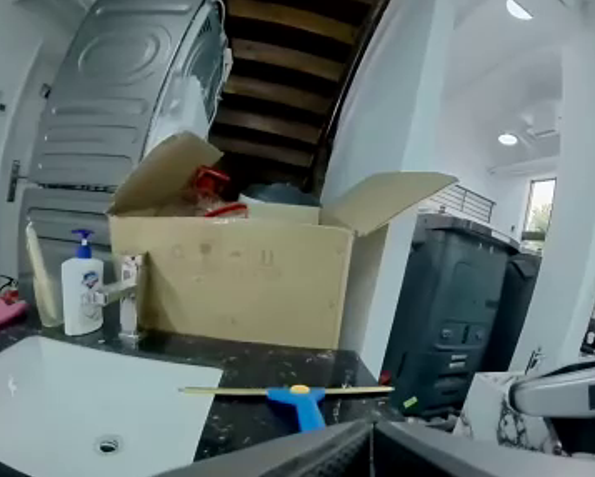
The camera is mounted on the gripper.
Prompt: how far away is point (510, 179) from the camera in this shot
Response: About 5.88 meters.

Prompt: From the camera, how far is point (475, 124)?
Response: About 5.63 meters.

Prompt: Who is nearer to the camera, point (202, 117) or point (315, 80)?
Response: Point (202, 117).

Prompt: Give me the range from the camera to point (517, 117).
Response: About 4.58 meters.

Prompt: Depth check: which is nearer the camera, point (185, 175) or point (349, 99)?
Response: Point (185, 175).

